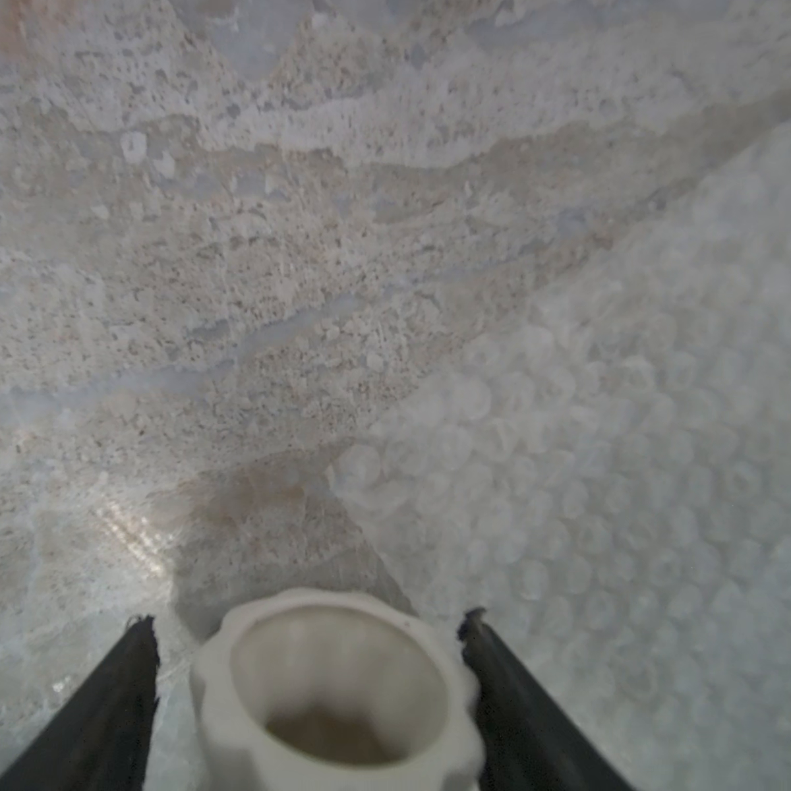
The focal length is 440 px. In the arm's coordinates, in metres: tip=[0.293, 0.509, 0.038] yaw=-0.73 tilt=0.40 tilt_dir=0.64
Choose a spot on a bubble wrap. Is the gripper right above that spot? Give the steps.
Bubble wrap: at (689, 470)
Going straight down, the gripper lands at: (327, 601)
Error right in the picture: about 0.095 m
Error up in the picture: about 0.032 m
Picture right, in the arm's axes = (cos(yaw), sin(yaw)) = (cos(-0.73), sin(-0.73)) = (0.745, -0.667)
Picture up, in the arm's axes = (-sin(yaw), cos(yaw)) = (0.667, 0.745)
Move = error right * picture right + error up * picture up = 0.095 * (0.745, -0.667) + 0.032 * (0.667, 0.745) = (0.092, -0.040) m
New position = tip + move = (0.293, 0.509) + (0.092, -0.040) = (0.385, 0.469) m
Distance to move = sqrt(0.092^2 + (-0.040)^2) = 0.100 m
Lined up (within 0.02 m)? 0.100 >= 0.02, so no
